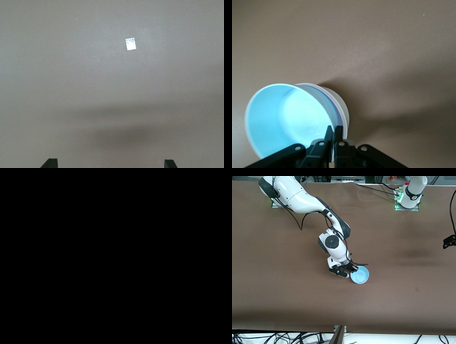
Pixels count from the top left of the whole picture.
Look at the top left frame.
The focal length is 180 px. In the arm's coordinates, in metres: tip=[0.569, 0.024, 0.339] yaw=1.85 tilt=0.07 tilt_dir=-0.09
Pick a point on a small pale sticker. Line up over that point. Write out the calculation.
Small pale sticker: at (131, 43)
Going straight down, the gripper lands at: (122, 98)
Gap right in the image ≈ 0.027 m
Gap up in the image ≈ 0.148 m
Image right, in the arm's axes = (cos(yaw), sin(yaw)) = (cos(1.85), sin(1.85)) = (-0.276, 0.961)
Image up, in the arm's axes = (-sin(yaw), cos(yaw)) = (-0.961, -0.276)
Move = gap right * image right + gap up * image up = 0.027 * (-0.276, 0.961) + 0.148 * (-0.961, -0.276) = (-0.150, -0.015) m
Goal = tip + move = (0.569, 0.024) + (-0.150, -0.015) = (0.419, 0.009) m
Length of the move = sqrt((-0.150)^2 + (-0.015)^2) = 0.151 m
Lined up before the move (within 0.02 m)? 0.151 >= 0.02, so no
